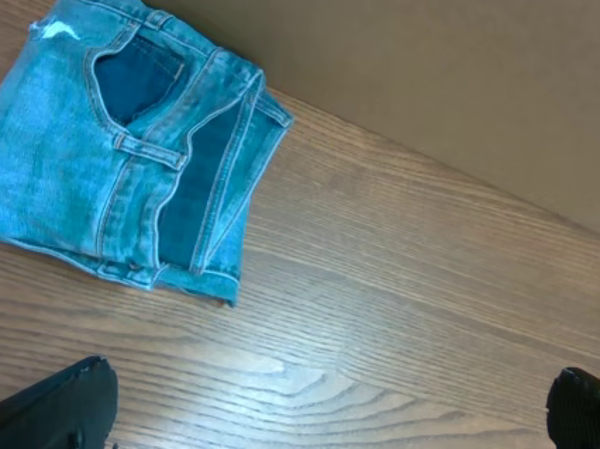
[request] Do I correct left or right to get aligned with the denim?
[reply] Left, no doubt.
[request] Can you tell how far the denim is from the camera (cm)?
[reply] Looks like 32.5 cm.
